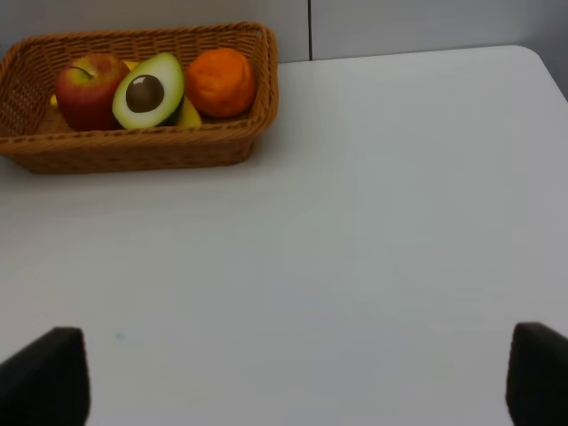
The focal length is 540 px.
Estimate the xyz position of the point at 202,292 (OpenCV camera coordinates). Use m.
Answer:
(-0.071, 0.066, 0.455)

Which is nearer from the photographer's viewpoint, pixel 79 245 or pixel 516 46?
pixel 79 245

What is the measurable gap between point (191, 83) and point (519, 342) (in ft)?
1.654

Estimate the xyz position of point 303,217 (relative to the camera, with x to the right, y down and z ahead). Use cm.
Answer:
(1.6, 0.3, 50.7)

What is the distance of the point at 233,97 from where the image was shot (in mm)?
560

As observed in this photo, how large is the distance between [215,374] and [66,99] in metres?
0.308

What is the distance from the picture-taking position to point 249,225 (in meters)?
0.503

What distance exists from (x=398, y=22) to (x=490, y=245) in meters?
0.317

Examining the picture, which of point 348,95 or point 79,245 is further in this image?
point 348,95

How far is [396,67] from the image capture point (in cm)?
66.9

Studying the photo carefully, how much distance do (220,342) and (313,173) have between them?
204mm

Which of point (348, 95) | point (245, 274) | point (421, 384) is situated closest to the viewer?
point (421, 384)

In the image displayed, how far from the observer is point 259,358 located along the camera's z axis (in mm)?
413

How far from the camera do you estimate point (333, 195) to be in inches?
20.69

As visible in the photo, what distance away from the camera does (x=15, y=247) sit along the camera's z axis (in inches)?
19.44

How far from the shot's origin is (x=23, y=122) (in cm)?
58.6

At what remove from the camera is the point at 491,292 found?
1.465 feet
